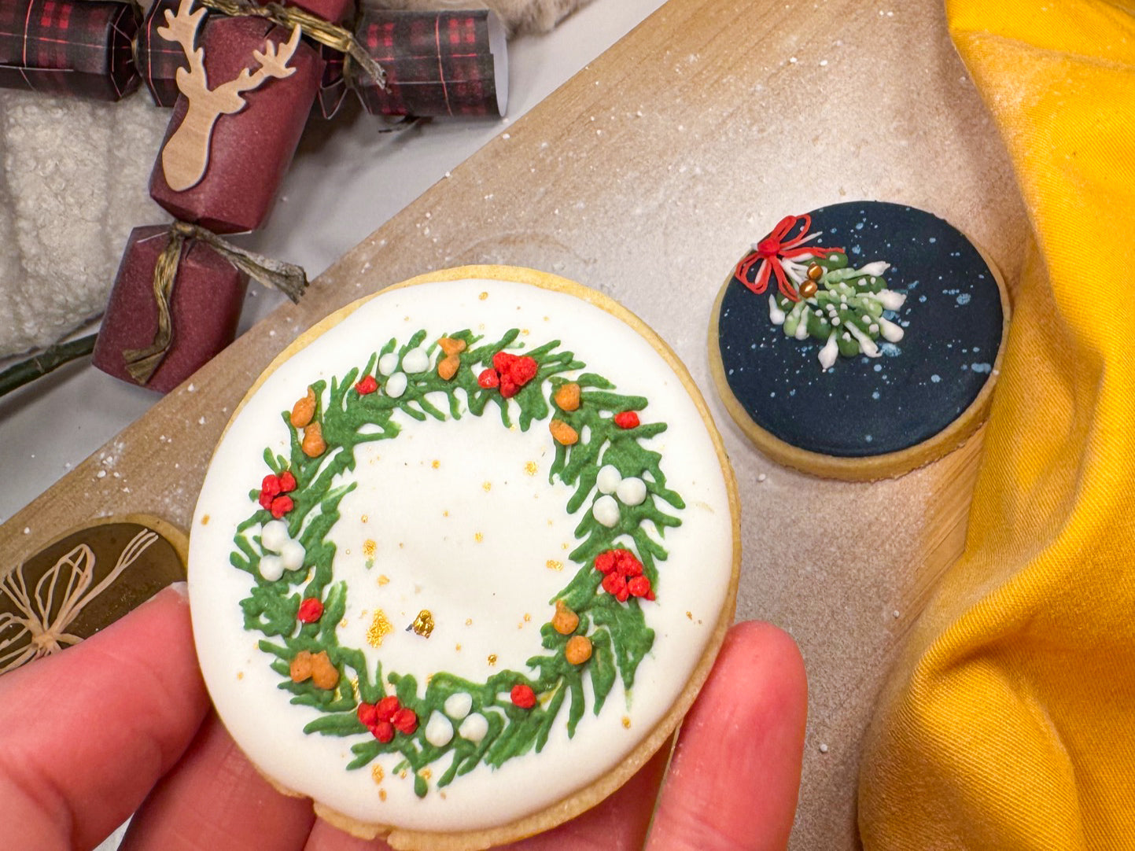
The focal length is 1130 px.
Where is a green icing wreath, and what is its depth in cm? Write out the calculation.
Location: (588, 591)
Endpoints: (333, 734), (588, 373)
Span in pixels = √((588 − 333)² + (734 − 373)²) = 442 px
Physical span ≈ 6.3 cm
Depth = focal length × physical span / span in pixels = 1130 × 6.3 / 442 = 16.1 cm
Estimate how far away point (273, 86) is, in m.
0.203
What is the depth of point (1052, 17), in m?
0.203
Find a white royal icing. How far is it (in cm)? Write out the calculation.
Location: (458, 556)
Endpoints: (276, 779), (639, 338)
Span in pixels = √((639 − 276)² + (779 − 338)²) = 571 px
Physical span ≈ 8.2 cm
Depth = focal length × physical span / span in pixels = 1130 × 8.2 / 571 = 16.2 cm
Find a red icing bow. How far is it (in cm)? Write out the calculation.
Location: (779, 254)
Endpoints: (747, 286), (811, 227)
Span in pixels = √((811 − 747)² + (286 − 227)²) = 87 px
Physical span ≈ 1.6 cm
Depth = focal length × physical span / span in pixels = 1130 × 1.6 / 87 = 20.8 cm
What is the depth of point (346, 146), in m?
0.239
